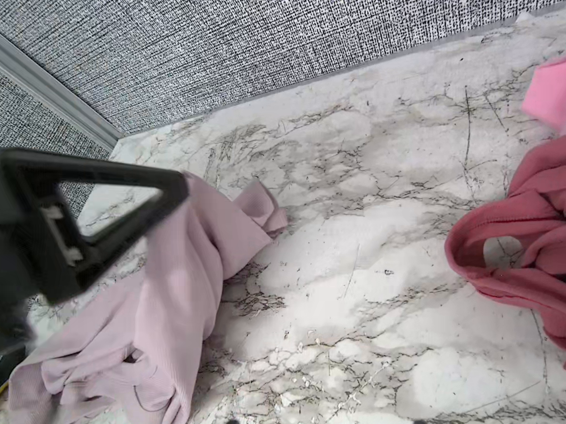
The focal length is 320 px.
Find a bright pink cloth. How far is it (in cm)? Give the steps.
Position in the image: (123, 354)
Endpoints: (78, 421), (274, 199)
Size in pixels = √((274 − 78)² + (421 − 199)²) = 296 px
Actual size ≈ 35.7 cm
Distance = focal length × actual size ÷ size in pixels = 320 × 35.7 ÷ 296 = 38.6 cm
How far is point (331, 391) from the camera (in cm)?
28.0
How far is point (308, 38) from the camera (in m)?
0.467
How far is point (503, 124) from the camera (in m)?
0.310
